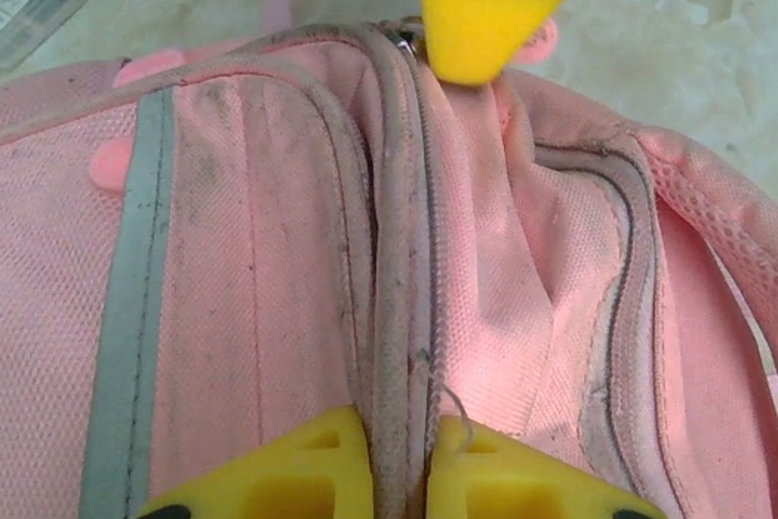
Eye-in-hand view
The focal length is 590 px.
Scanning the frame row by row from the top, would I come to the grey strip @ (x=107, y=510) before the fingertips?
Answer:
no
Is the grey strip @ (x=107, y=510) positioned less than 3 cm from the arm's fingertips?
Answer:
no
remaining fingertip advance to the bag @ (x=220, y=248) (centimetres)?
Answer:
roughly 4.7 cm
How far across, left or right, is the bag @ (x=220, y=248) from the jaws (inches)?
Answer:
1.6 in left
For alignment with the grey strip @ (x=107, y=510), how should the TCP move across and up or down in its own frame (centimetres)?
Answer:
5.7 cm left, 2.5 cm down
